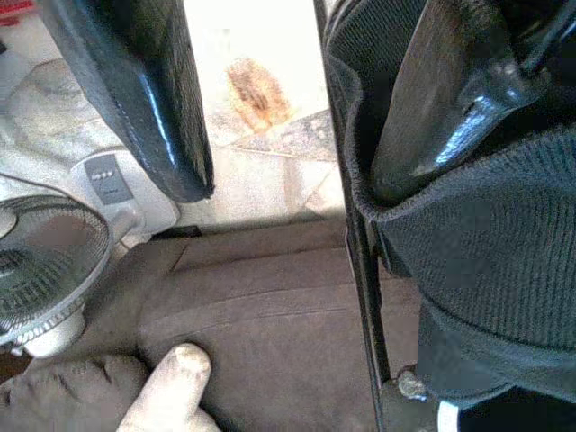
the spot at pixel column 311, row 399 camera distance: 602 mm.
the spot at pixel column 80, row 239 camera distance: 670 mm.
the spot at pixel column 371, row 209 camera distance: 101 mm.
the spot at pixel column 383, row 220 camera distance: 101 mm.
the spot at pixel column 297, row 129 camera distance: 810 mm.
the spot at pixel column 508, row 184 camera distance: 70 mm.
